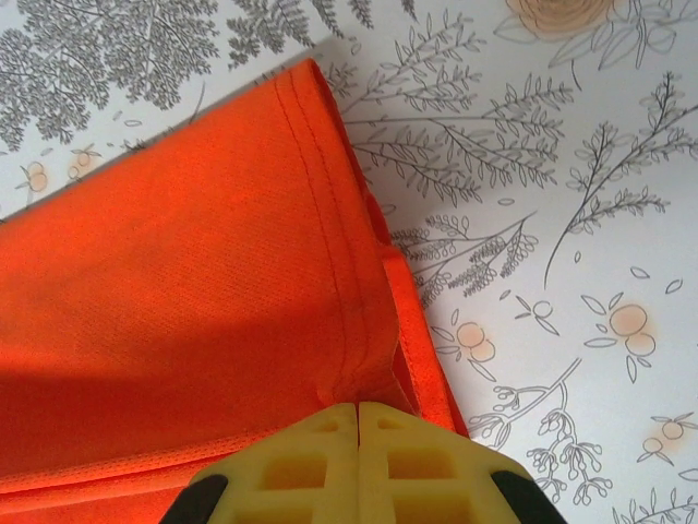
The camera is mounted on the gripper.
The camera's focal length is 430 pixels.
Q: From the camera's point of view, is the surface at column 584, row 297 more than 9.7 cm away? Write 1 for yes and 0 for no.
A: 1
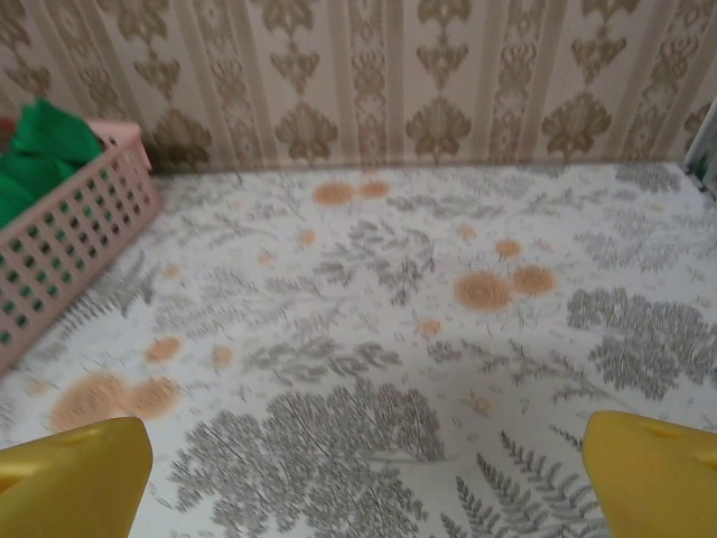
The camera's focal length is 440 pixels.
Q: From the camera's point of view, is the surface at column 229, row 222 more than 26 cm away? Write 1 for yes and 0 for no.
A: 1
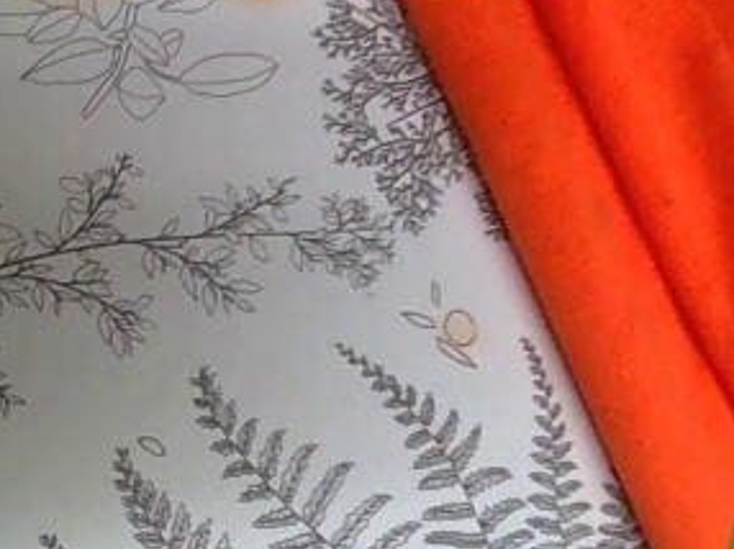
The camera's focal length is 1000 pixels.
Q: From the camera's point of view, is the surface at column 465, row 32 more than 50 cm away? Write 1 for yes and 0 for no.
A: 0
